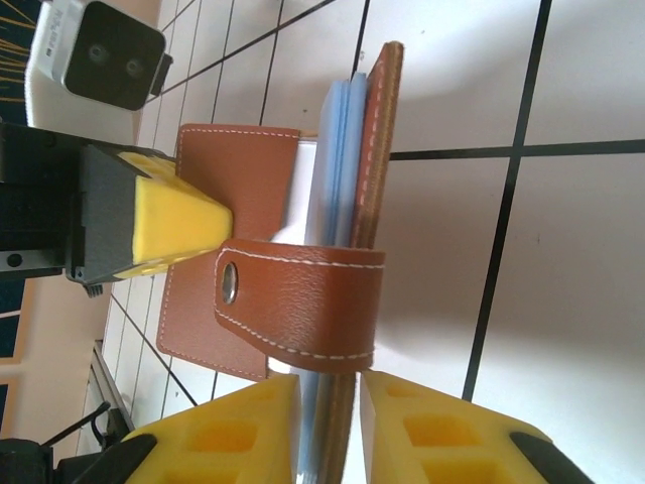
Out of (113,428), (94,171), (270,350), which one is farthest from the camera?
(113,428)

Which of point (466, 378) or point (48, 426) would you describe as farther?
point (48, 426)

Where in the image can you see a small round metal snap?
[230, 284]

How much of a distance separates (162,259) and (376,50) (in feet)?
0.484

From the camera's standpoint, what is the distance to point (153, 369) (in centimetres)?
42.0

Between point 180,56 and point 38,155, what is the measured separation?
14.72 inches

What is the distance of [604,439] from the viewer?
4.35 inches

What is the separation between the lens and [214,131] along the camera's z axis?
0.163m

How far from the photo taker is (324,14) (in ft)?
0.808

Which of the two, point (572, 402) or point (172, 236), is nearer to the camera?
point (572, 402)

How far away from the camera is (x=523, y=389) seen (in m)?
0.129

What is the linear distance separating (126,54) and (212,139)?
6.8cm

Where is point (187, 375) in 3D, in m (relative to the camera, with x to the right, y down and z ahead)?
(-0.117, 0.113, 0.346)

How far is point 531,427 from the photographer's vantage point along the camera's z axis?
2.56 inches

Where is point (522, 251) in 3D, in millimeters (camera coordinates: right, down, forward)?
(68, 2, 134)

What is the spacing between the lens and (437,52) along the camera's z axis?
6.79 inches

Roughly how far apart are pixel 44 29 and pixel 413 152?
166 mm

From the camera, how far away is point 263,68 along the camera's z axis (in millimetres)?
302
